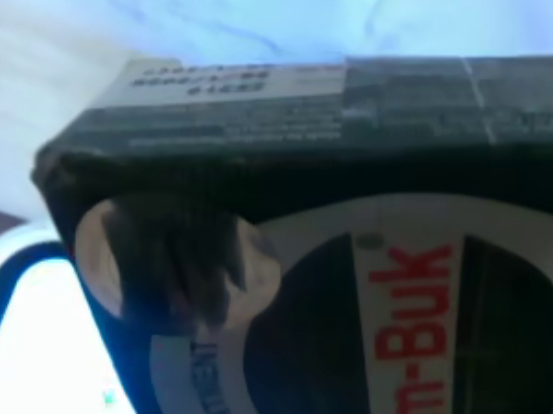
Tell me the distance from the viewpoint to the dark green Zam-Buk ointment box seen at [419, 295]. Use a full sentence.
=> The distance from the camera to the dark green Zam-Buk ointment box seen at [419, 295] is 57 mm.
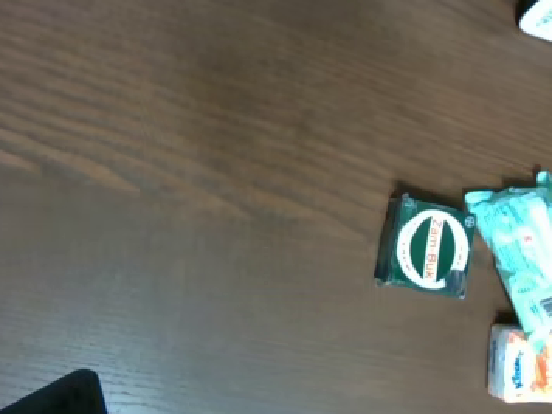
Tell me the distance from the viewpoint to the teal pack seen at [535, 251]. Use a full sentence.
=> The distance from the camera to the teal pack seen at [535, 251] is 350 mm.
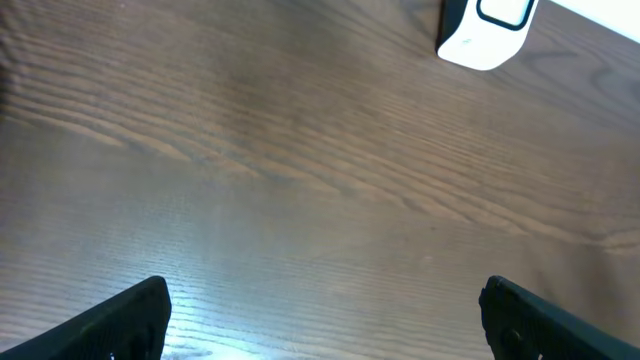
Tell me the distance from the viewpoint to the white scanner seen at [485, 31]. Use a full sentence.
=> The distance from the camera to the white scanner seen at [485, 31] is 366 mm.
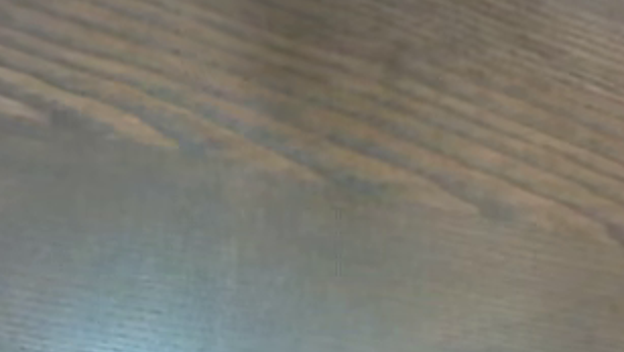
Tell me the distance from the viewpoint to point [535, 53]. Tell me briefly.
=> The distance from the camera to point [535, 53] is 370 mm.
